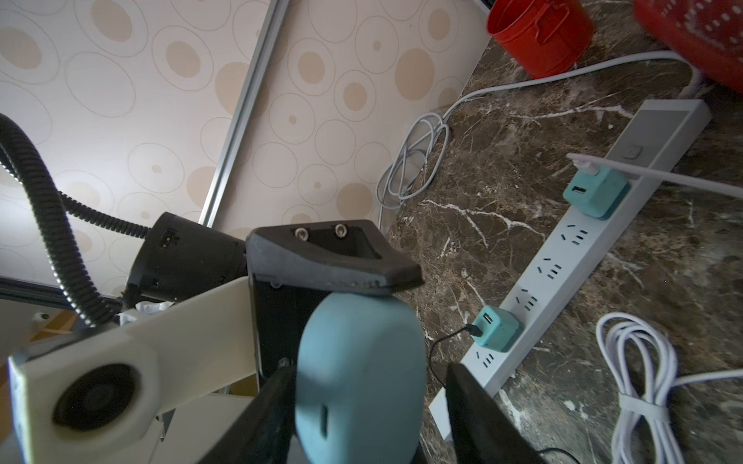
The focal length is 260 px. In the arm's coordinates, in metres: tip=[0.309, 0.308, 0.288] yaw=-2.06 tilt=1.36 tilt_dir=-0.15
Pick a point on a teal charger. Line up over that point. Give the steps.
Teal charger: pixel (594, 194)
Where the gripper would land: (656, 430)
Gap right in the picture ≈ 0.064 m, after correcting for the viewing angle (in raw pixels, the point is left of the landing spot)
Gap up in the picture ≈ 0.156 m
Picture right, in the arm's axes = (cos(yaw), sin(yaw)) = (cos(-2.06), sin(-2.06)) = (-0.470, -0.883)
Picture up, in the arm's axes = (-sin(yaw), cos(yaw)) = (0.883, -0.470)
Move = gap right × picture right + gap up × picture up = 0.064 × (-0.470, -0.883) + 0.156 × (0.883, -0.470) = (0.108, -0.130) m
Goal = tip + move = (0.309, 0.308) + (0.108, -0.130) = (0.417, 0.178) m
Length of the move = √(0.108² + (-0.130)²) = 0.169 m
Lined up already (within 0.02 m)? 0.169 ≥ 0.02, so no
